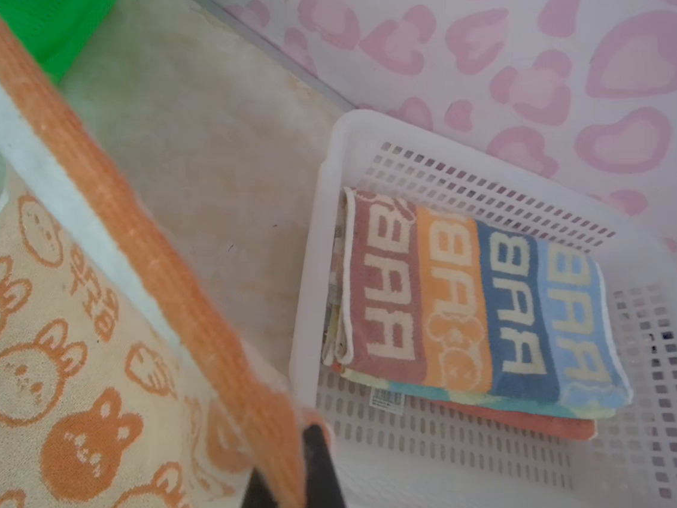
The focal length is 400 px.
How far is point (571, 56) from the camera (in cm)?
35.7
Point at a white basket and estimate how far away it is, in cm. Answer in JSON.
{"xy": [634, 502], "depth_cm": 32.7}
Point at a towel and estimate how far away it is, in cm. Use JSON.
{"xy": [474, 320], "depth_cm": 33.5}
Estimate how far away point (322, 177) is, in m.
0.282
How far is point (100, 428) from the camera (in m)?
0.259
